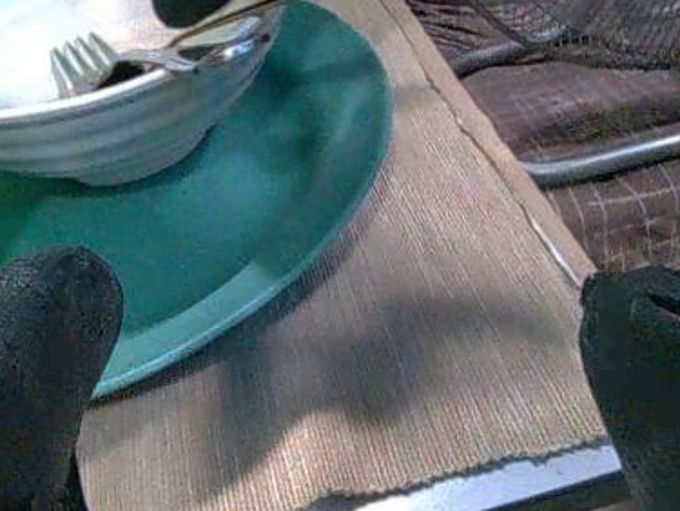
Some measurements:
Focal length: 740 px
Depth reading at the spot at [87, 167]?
Approximately 21.4cm

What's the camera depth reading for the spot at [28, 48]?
Approximately 28.4cm

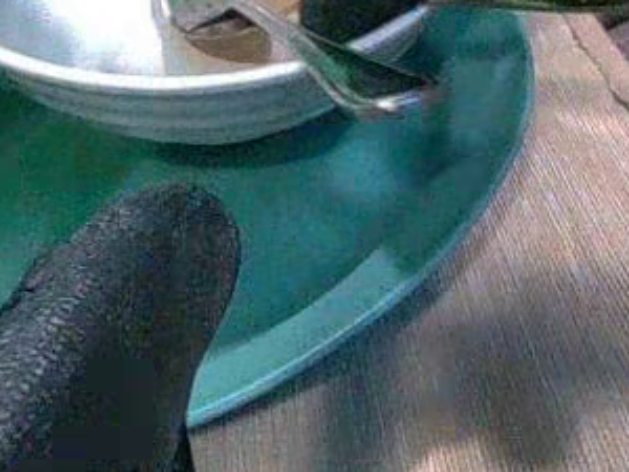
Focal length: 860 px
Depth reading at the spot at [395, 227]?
Approximately 22.5cm

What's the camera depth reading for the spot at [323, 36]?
Approximately 21.0cm

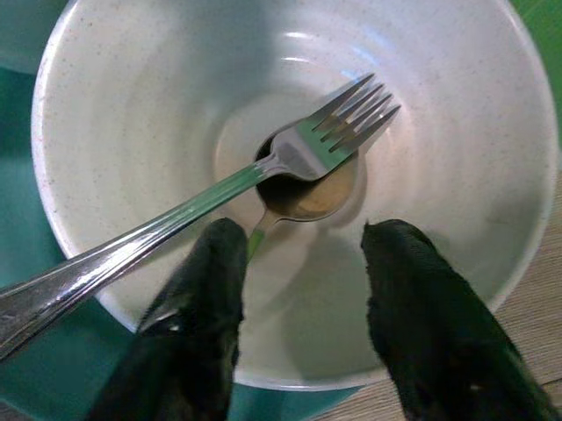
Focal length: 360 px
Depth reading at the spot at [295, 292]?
Approximately 13.2cm

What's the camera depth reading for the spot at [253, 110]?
Approximately 15.7cm

